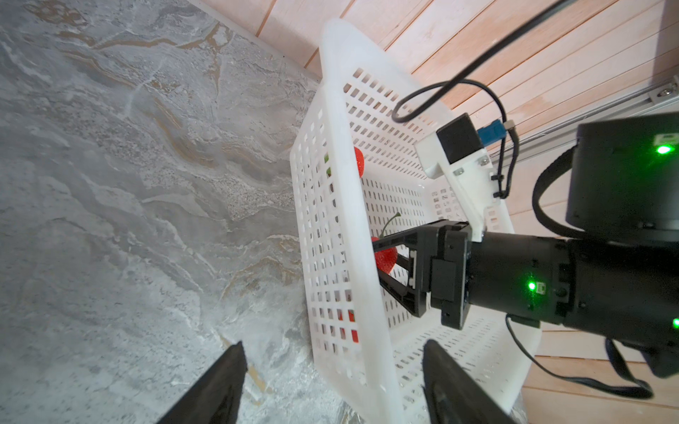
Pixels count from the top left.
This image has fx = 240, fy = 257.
<question>Depth of the white perforated basket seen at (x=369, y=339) from the viewer? Reply in plain English.</question>
<answer>Close to 10.7 centimeters.</answer>
<question>Quick one: lateral offset from the jaws to the white perforated basket? Reply in plain English.</question>
<answer>1.6 centimeters right or so.</answer>
